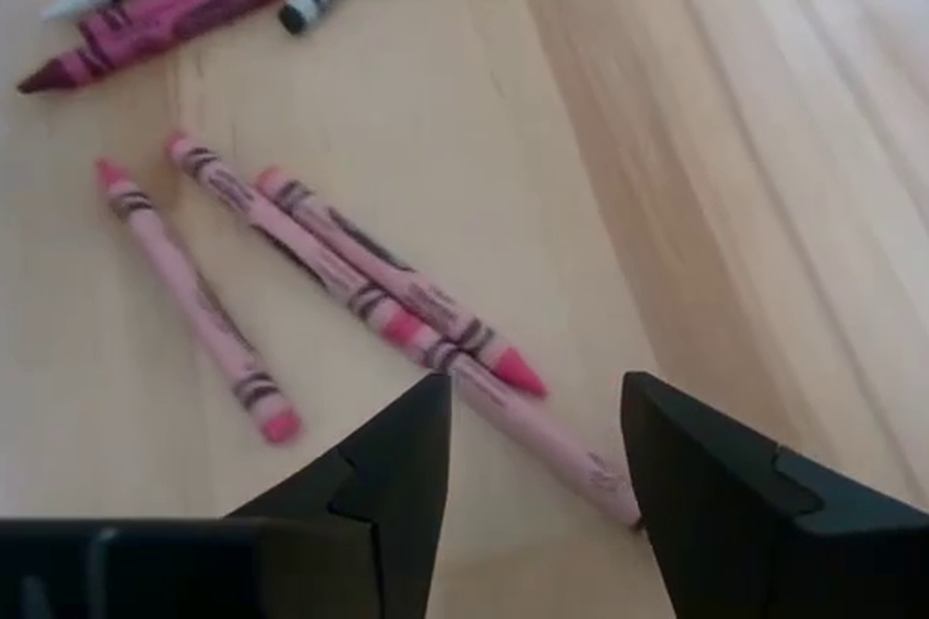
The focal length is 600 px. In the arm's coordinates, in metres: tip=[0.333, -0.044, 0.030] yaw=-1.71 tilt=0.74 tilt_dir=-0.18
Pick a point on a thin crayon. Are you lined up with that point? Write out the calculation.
Thin crayon: at (513, 415)
Where the gripper would land if lowered straight down: (525, 423)
Error right in the picture ~ -0.003 m
Error up in the picture ~ 0.002 m
Picture right, in the arm's axes = (cos(yaw), sin(yaw)) = (cos(-1.71), sin(-1.71)) = (-0.139, -0.990)
Picture up, in the arm's axes = (-sin(yaw), cos(yaw)) = (0.990, -0.139)
Move = error right * picture right + error up * picture up = -0.003 * (-0.139, -0.990) + 0.002 * (0.990, -0.139) = (0.002, 0.003) m
Goal = tip + move = (0.333, -0.044) + (0.002, 0.003) = (0.335, -0.041) m
Length of the move = sqrt(0.002**2 + 0.003**2) = 0.004 m
Lined up (within 0.02 m)? 0.004 < 0.02, so yes
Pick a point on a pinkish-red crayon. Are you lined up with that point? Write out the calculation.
Pinkish-red crayon: at (209, 4)
Where the gripper would land if lowered straight down: (525, 423)
Error right in the picture ~ -0.091 m
Error up in the picture ~ 0.119 m
Picture right, in the arm's axes = (cos(yaw), sin(yaw)) = (cos(-1.71), sin(-1.71)) = (-0.139, -0.990)
Picture up, in the arm's axes = (-sin(yaw), cos(yaw)) = (0.990, -0.139)
Move = error right * picture right + error up * picture up = -0.091 * (-0.139, -0.990) + 0.119 * (0.990, -0.139) = (0.130, 0.074) m
Goal = tip + move = (0.333, -0.044) + (0.130, 0.074) = (0.463, 0.030) m
Length of the move = sqrt(0.130**2 + 0.074**2) = 0.150 m
Lined up (within 0.02 m)? 0.150 >= 0.02, so no
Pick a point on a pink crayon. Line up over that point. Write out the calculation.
Pink crayon: at (266, 406)
Where the gripper would land if lowered straight down: (525, 423)
Error right in the picture ~ -0.061 m
Error up in the picture ~ 0.003 m
Picture right, in the arm's axes = (cos(yaw), sin(yaw)) = (cos(-1.71), sin(-1.71)) = (-0.139, -0.990)
Picture up, in the arm's axes = (-sin(yaw), cos(yaw)) = (0.990, -0.139)
Move = error right * picture right + error up * picture up = -0.061 * (-0.139, -0.990) + 0.003 * (0.990, -0.139) = (0.011, 0.060) m
Goal = tip + move = (0.333, -0.044) + (0.011, 0.060) = (0.344, 0.016) m
Length of the move = sqrt(0.011**2 + 0.060**2) = 0.061 m
Lined up before moving (within 0.02 m)? 0.061 >= 0.02, so no
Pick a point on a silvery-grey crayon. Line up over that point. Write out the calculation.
Silvery-grey crayon: at (308, 4)
Where the gripper would land if lowered straight down: (525, 423)
Error right in the picture ~ -0.062 m
Error up in the picture ~ 0.121 m
Picture right, in the arm's axes = (cos(yaw), sin(yaw)) = (cos(-1.71), sin(-1.71)) = (-0.139, -0.990)
Picture up, in the arm's axes = (-sin(yaw), cos(yaw)) = (0.990, -0.139)
Move = error right * picture right + error up * picture up = -0.062 * (-0.139, -0.990) + 0.121 * (0.990, -0.139) = (0.128, 0.045) m
Goal = tip + move = (0.333, -0.044) + (0.128, 0.045) = (0.461, 0.001) m
Length of the move = sqrt(0.128**2 + 0.045**2) = 0.136 m
Lined up before moving (within 0.02 m)? 0.136 >= 0.02, so no
